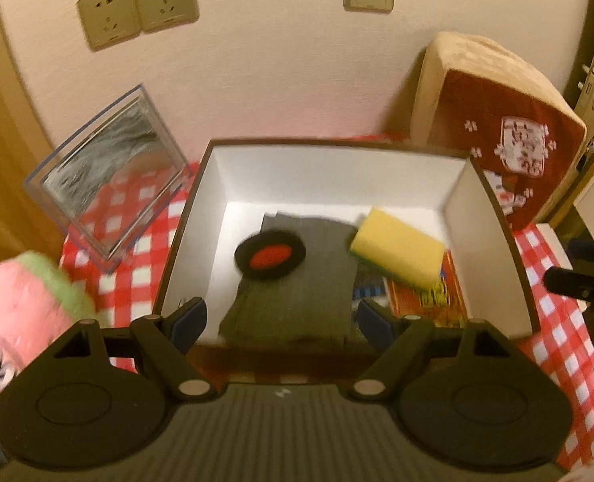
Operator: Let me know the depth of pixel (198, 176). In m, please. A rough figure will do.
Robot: The depth is 0.31 metres.
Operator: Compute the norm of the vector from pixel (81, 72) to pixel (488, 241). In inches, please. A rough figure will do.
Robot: Looks like 24 inches.
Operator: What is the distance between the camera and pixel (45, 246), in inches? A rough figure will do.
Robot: 13 inches from the camera.
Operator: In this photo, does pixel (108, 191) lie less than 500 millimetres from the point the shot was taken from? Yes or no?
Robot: yes
